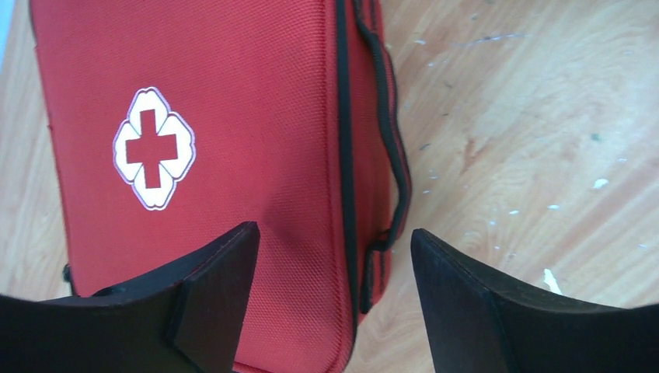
The z-distance from the camera to the kit at pixel [233, 116] is 16 centimetres.
The z-distance from the camera to point [156, 285] is 8 centimetres.
The z-distance from the camera to point [62, 169] is 23 centimetres.
The z-distance from the camera to point [509, 184] is 21 centimetres.
The z-distance from the camera to point [592, 143] is 19 centimetres.
The z-distance from the camera to point [308, 60] is 14 centimetres.
